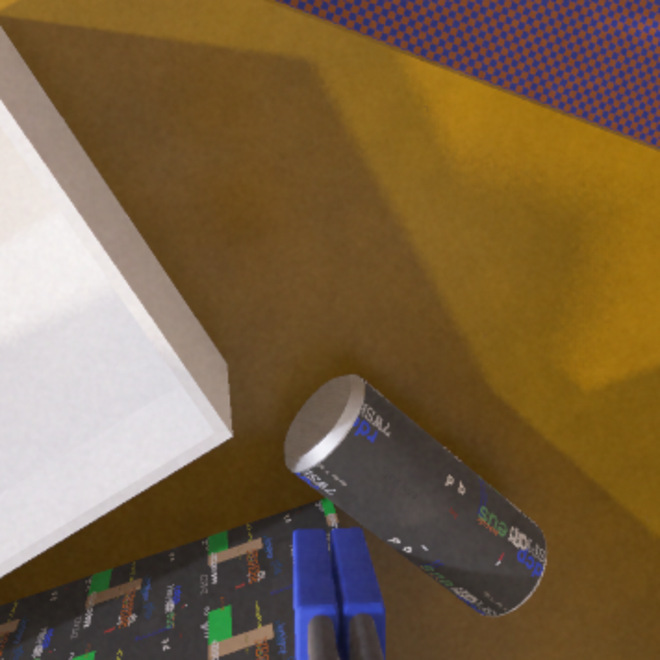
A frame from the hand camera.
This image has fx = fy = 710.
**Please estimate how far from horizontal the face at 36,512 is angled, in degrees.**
90°.

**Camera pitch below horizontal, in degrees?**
70°.

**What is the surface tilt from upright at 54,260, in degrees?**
90°.

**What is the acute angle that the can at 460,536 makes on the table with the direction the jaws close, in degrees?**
43°.

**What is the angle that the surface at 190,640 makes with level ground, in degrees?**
90°.

